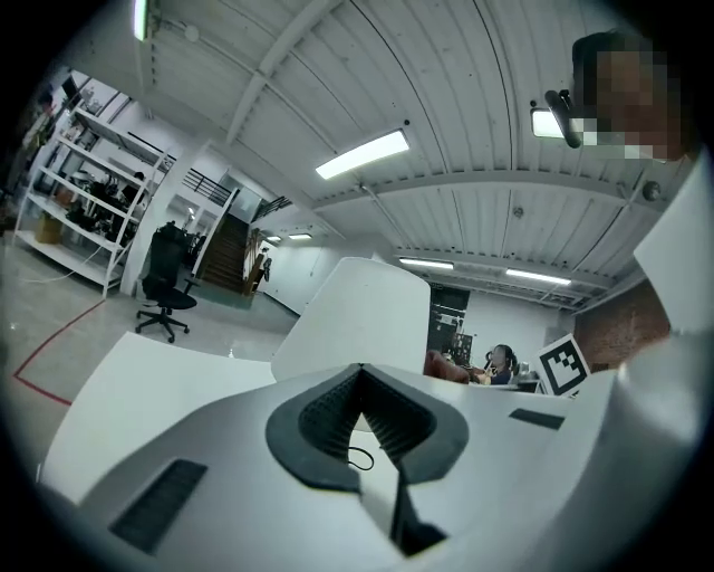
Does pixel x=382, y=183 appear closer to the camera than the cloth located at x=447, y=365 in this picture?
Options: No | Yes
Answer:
No
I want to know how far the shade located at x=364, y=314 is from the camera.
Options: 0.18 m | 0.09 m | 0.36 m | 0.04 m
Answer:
0.18 m
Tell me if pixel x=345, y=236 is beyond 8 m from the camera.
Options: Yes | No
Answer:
No
